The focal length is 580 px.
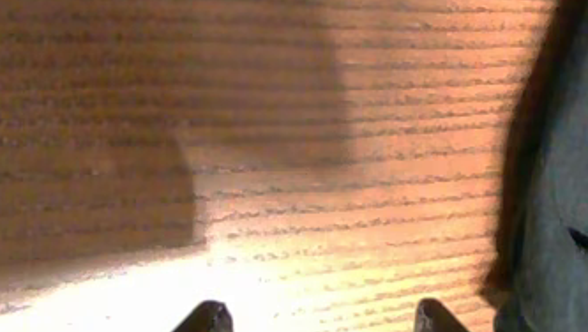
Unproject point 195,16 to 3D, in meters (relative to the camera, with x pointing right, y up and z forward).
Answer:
(-0.017, 0.026, 0.100)

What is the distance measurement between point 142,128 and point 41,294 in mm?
35

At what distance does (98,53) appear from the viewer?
0.096 m

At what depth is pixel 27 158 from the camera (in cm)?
9.7

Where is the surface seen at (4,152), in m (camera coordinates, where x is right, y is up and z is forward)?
(-0.048, 0.002, 0.096)

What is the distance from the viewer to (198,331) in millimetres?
83

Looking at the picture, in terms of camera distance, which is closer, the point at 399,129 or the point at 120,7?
the point at 120,7

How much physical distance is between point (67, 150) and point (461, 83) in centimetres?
8.0

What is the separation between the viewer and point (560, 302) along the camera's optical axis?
0.139 metres

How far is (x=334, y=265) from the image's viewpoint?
125mm

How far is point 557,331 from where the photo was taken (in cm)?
14.0

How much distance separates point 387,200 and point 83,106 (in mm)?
65

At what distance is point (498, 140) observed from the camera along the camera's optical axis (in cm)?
13.1

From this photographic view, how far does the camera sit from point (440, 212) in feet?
0.429

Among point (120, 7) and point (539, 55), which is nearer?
point (120, 7)

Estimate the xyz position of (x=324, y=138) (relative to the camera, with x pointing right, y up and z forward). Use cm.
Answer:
(0.6, 0.6, 11.5)

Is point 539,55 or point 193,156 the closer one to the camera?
point 193,156

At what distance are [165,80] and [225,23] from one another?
0.048 ft

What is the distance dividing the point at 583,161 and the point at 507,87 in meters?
0.026

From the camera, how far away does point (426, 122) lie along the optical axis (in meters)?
0.122
